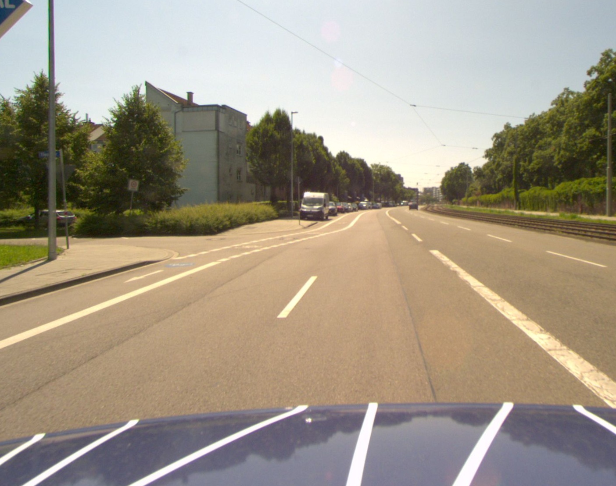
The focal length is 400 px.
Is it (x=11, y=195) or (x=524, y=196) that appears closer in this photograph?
(x=11, y=195)

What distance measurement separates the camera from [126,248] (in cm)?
1701

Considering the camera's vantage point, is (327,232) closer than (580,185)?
Yes

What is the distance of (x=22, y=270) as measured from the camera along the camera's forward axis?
11.2 meters

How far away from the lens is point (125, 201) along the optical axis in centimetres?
2487

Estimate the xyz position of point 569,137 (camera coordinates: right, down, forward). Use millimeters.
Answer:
(26045, -10320, 35146)

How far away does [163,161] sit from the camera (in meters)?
25.7

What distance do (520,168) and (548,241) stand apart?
62240mm

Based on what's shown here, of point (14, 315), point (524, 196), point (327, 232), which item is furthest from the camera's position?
point (524, 196)

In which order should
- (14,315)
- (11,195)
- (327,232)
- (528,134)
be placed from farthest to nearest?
1. (528,134)
2. (11,195)
3. (327,232)
4. (14,315)

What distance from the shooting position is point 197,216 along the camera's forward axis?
22.7m

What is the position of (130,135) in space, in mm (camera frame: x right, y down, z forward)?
(-10427, -6654, 25863)

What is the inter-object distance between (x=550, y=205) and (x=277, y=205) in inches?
1230

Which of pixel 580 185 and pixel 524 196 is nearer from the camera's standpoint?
pixel 580 185

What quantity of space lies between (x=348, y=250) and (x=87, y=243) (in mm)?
13129

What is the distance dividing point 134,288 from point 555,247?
492 inches

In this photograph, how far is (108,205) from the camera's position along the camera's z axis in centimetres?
2484

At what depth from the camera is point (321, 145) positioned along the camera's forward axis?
175ft

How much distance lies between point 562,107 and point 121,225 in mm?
47524

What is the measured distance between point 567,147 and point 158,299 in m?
41.6

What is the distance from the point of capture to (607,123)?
3109cm

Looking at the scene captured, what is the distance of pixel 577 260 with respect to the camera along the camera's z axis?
9922 millimetres

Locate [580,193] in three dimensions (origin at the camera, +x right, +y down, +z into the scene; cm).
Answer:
(2555, -455, 3342)
